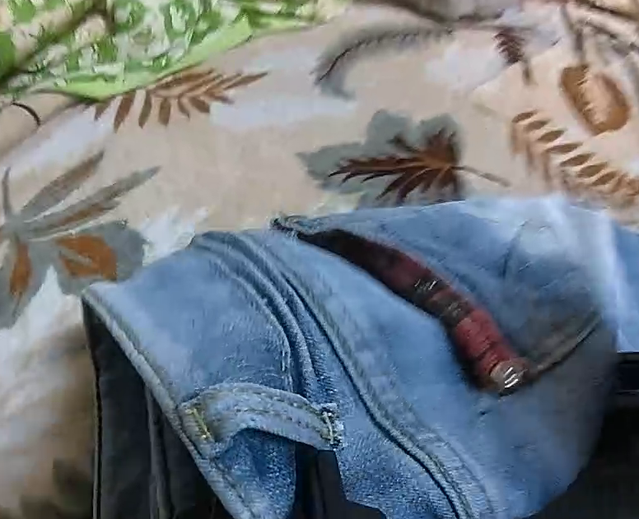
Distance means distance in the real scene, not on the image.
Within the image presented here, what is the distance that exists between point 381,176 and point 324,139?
0.052 m

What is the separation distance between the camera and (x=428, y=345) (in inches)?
6.32

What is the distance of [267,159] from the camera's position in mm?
342

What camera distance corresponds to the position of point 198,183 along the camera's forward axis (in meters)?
0.319

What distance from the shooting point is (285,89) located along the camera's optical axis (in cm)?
40.3

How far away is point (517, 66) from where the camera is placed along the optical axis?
0.501 metres

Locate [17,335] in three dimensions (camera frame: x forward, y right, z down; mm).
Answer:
(230, -158, 36)

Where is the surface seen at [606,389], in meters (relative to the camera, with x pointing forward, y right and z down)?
(0.170, 0.113, 0.046)

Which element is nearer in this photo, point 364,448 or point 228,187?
point 364,448

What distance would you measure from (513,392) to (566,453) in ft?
0.104

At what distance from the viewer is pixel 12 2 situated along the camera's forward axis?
0.298 meters

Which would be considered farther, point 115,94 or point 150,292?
point 115,94

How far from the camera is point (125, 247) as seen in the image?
0.278 metres

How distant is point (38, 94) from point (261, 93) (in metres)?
0.179

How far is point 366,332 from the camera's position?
14.9 cm

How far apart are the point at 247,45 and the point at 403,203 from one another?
22.8 centimetres

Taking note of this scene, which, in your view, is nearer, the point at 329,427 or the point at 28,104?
the point at 329,427

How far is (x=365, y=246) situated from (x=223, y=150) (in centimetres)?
18.9

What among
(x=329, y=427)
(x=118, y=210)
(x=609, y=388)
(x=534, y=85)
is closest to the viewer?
(x=329, y=427)

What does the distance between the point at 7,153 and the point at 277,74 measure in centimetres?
22.8

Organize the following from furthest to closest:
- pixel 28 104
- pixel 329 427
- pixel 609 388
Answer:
pixel 28 104
pixel 609 388
pixel 329 427

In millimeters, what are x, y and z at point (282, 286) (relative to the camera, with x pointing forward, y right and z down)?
(149, -11, 8)

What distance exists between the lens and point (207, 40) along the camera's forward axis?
0.426 metres
